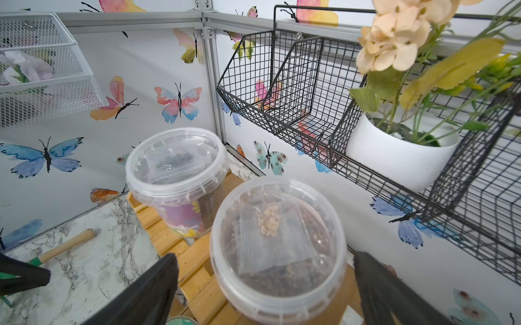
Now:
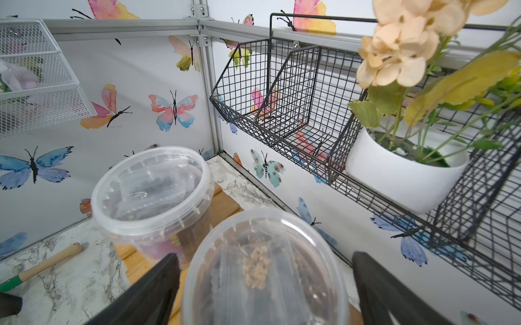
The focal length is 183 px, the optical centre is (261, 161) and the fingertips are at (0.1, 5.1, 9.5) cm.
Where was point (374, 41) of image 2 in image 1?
[373, 30]
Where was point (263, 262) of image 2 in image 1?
[275, 217]
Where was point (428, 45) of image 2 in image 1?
[421, 33]
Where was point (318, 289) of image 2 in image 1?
[321, 237]
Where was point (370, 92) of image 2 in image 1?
[369, 79]
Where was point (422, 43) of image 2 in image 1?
[414, 31]
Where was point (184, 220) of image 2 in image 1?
[205, 186]
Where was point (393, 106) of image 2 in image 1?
[390, 92]
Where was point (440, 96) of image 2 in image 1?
[433, 82]
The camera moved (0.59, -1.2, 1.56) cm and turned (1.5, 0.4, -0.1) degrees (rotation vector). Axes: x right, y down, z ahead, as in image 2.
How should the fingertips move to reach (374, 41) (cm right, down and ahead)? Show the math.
Match in image 1: (373, 30)
Lens distortion: small
With the camera's turn undone = (373, 30) rotated by (-1.5, -0.4, 0.1) degrees = (369, 38)
Disparity in x = 369 - 374 = -5 px, too small to triangulate
Depth by eye ≈ 13.0 cm
Right of the camera ≈ 8.1 cm
Down from the camera ≈ -8.0 cm
From the fingertips = (right, down, depth) - fingertips = (8.1, -8.0, 13.0) - (0.1, 5.1, 9.5) = (8.0, -13.1, 3.5) cm
Is that point where the fingertips would close? no
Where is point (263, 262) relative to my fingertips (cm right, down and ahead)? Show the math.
Match in image 1: (275, 217)
Lens distortion: small
With the camera's turn undone = (275, 217) rotated by (-1.5, -0.4, 0.1) degrees = (274, 222)
Disparity in y = 222 - 262 = -40 px
Pixels from centre = 222 - 161 = 61 px
Depth = (focal length · move down - pixels from centre · move ahead) / disparity = (183 · (-1.2) - 61 · 1.56) / (-40) = (-219.6 - 95.16) / (-40) = -314.76 / (-40) = 7.9 cm
Right of the camera ≈ 0.1 cm
Down from the camera ≈ 4.1 cm
From the fingertips = (right, down, depth) - fingertips = (0.1, 4.1, 7.9) - (0.1, 5.1, 9.5) = (0.0, -1.0, -1.6) cm
Is that point where the fingertips would close? maybe
